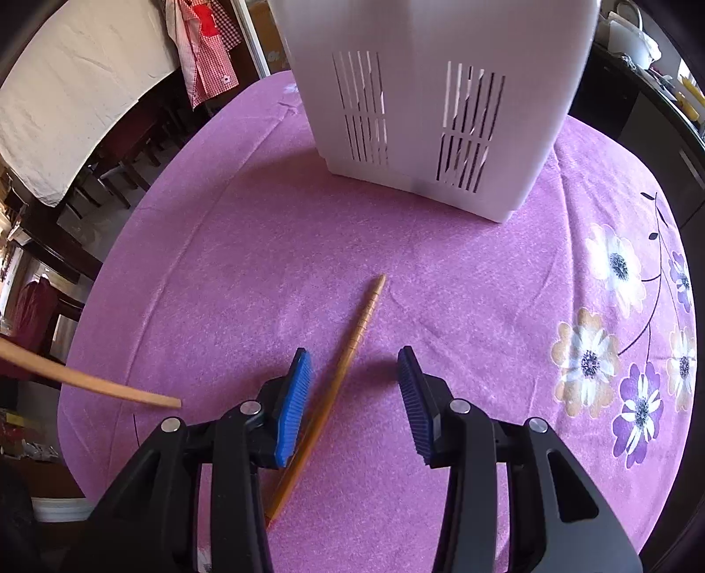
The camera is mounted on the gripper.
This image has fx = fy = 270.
(1) The spot at 439,414 nearer to the lens than the spot at 412,357?
Solution: Yes.
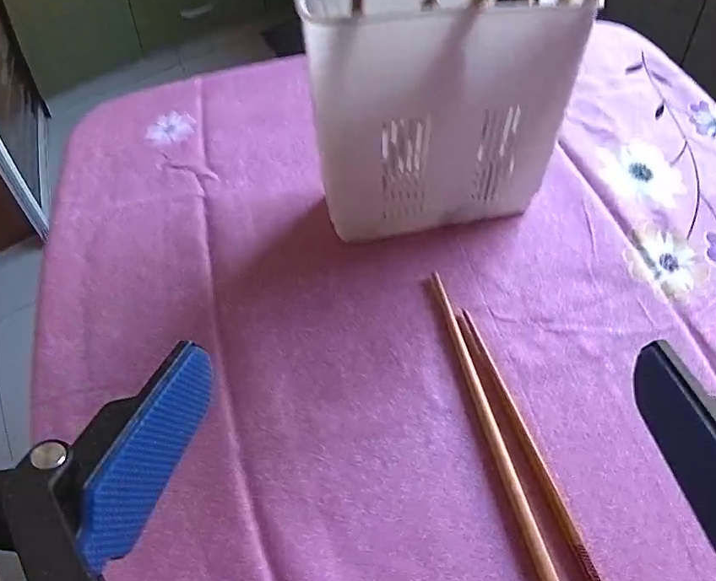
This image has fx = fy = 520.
(2) The spot at 134,473 nearer to the lens than the spot at 433,202?
Solution: Yes.
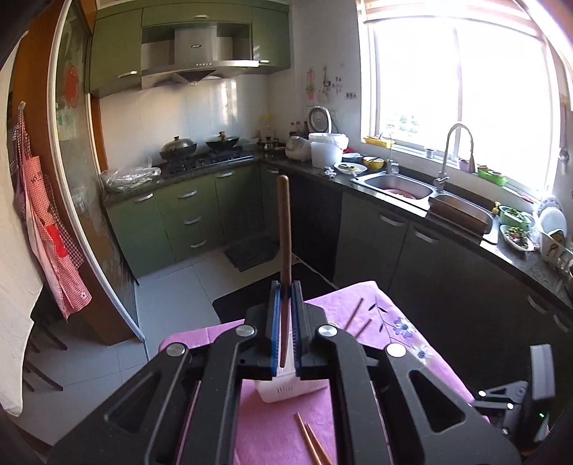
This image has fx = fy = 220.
(3) The spot at 222,377 nearer to the lens than the spot at 152,244?
Solution: Yes.
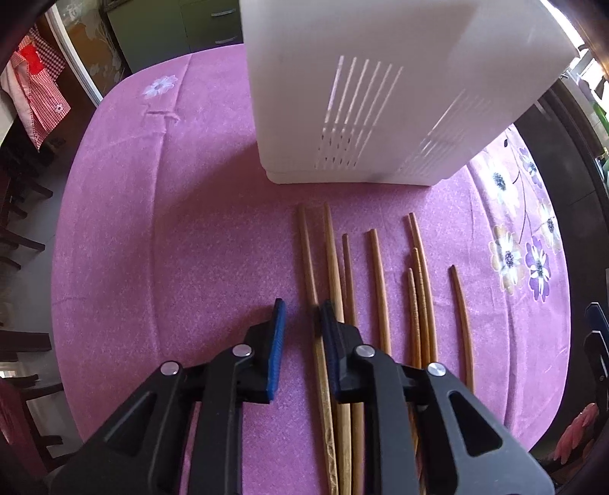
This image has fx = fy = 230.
(4) The spot at 359,340 nearer to the lens than the spot at 401,218?
Solution: Yes.
